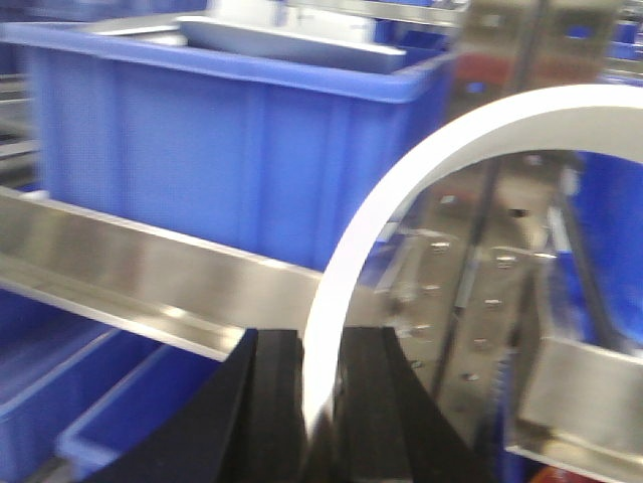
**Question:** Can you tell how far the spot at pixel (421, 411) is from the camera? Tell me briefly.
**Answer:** Depth: 8.3 cm.

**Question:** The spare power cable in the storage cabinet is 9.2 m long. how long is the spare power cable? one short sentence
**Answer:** The spare power cable is 9.2 m long.

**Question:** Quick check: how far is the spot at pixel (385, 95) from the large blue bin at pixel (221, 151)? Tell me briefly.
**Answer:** Straight line: 14.1 cm.

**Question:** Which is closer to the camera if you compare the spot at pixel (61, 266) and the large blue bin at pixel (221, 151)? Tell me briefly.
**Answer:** The large blue bin at pixel (221, 151).

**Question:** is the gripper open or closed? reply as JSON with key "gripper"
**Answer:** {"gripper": "closed"}

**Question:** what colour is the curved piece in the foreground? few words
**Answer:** White

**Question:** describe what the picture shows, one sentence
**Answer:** A dark gripper holds a curved white piece in front of a blurry metal frame with blue plastic bins.

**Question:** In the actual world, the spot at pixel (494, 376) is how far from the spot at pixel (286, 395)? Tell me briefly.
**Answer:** Straight line: 47.4 cm.

